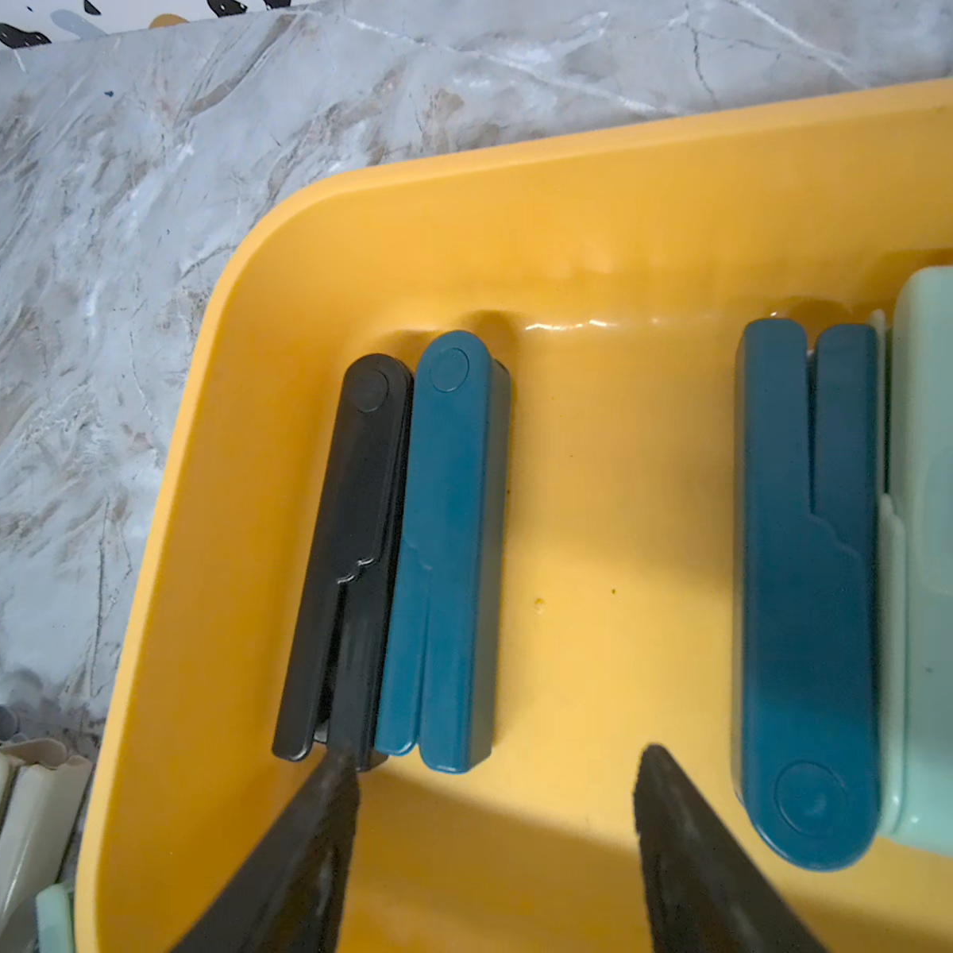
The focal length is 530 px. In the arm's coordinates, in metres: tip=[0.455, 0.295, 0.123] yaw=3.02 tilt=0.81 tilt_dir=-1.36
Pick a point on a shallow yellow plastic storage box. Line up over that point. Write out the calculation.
Shallow yellow plastic storage box: pixel (607, 249)
Where the gripper would land: (592, 715)
Error right in the image ≈ 0.018 m
Error up in the image ≈ 0.140 m
Image right, in the arm's axes = (cos(yaw), sin(yaw)) = (cos(3.02), sin(3.02)) = (-0.993, 0.121)
Image up, in the arm's axes = (-sin(yaw), cos(yaw)) = (-0.121, -0.993)
Move = error right × image right + error up × image up = 0.018 × (-0.993, 0.121) + 0.140 × (-0.121, -0.993) = (-0.035, -0.137) m
New position = tip + move = (0.455, 0.295) + (-0.035, -0.137) = (0.420, 0.158) m
Length of the move = √((-0.035)² + (-0.137)²) = 0.141 m
Lined up before the move (within 0.02 m)? 0.141 ≥ 0.02, so no
